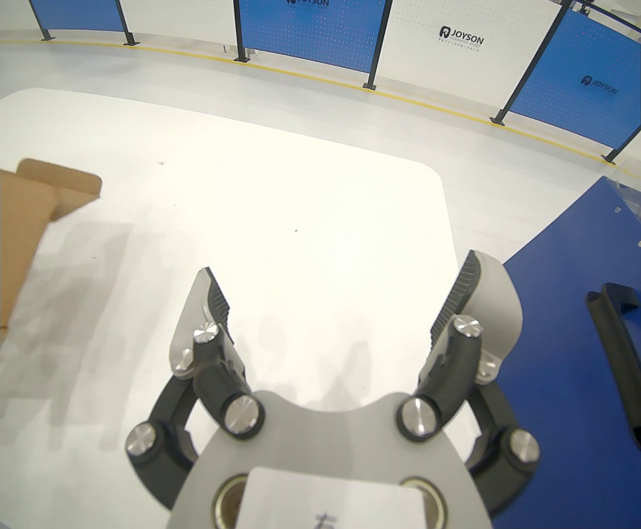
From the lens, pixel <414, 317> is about 10.8 inches away.
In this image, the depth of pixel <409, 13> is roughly 84.1 inches.
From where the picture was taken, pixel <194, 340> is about 3.2 inches away.
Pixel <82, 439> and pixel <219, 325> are 8.3 inches apart.
